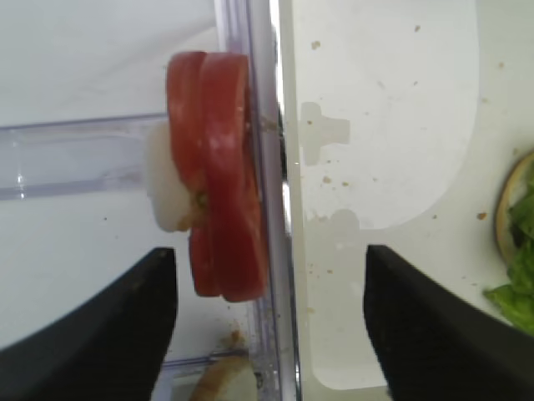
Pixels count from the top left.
From the wrist camera view, is the tomato slice at (234, 216) on the gripper's left side? yes
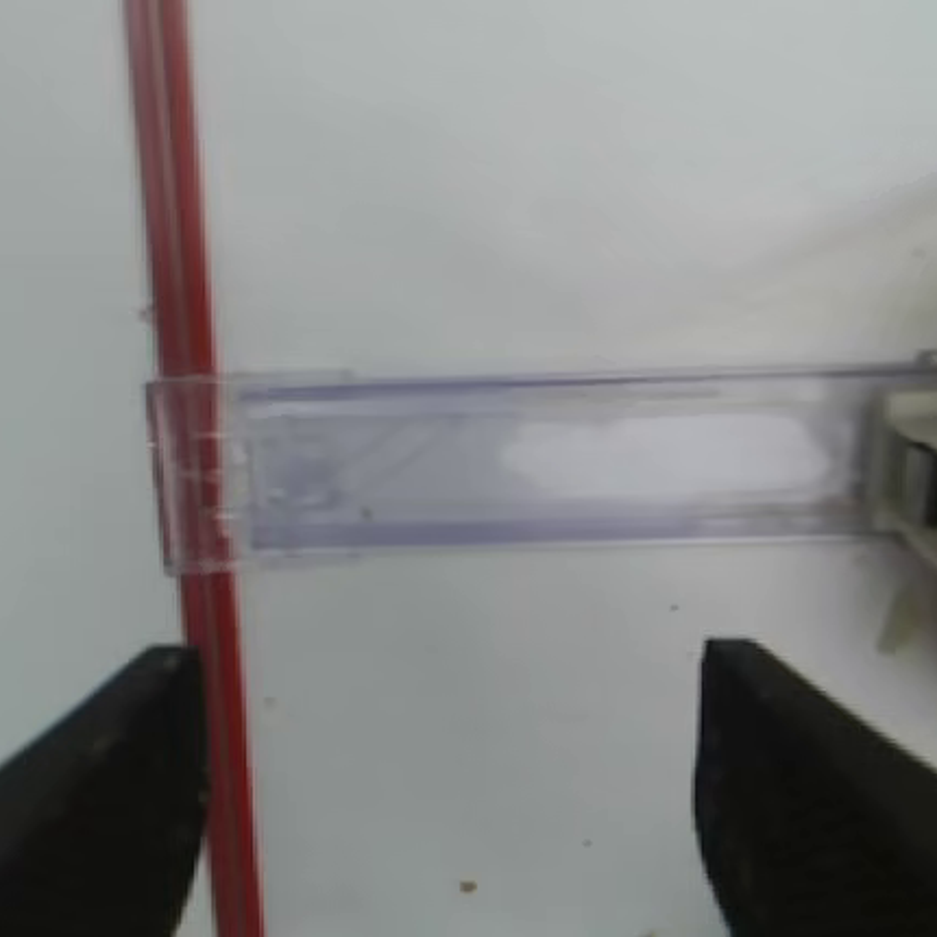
From the wrist camera view, is the red strip on the gripper's left side? yes
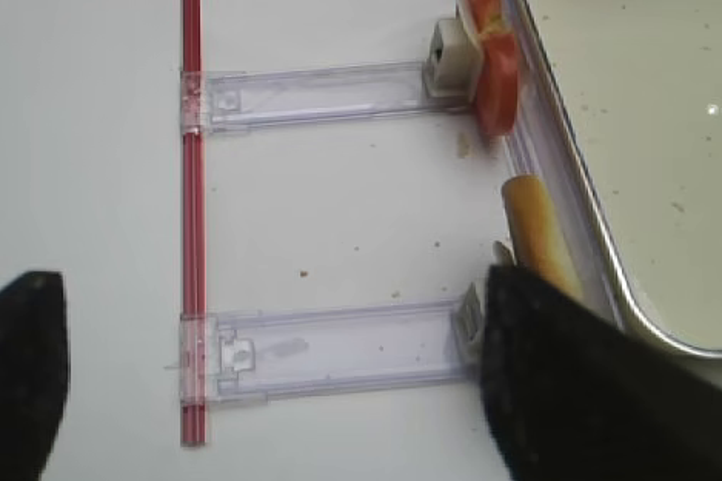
From the wrist camera view, is the red strip at (194, 219) on the gripper's left side? yes
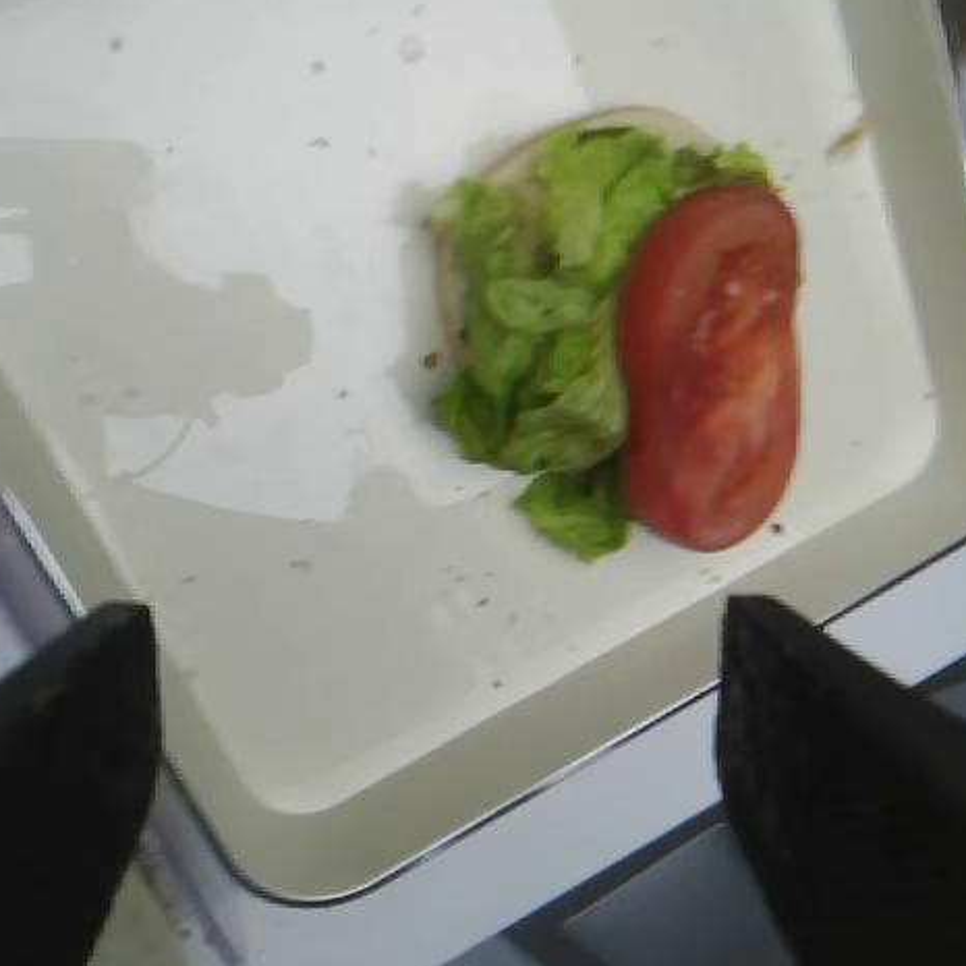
From the wrist camera view, is the tomato slice at (709, 361) on the gripper's left side? no
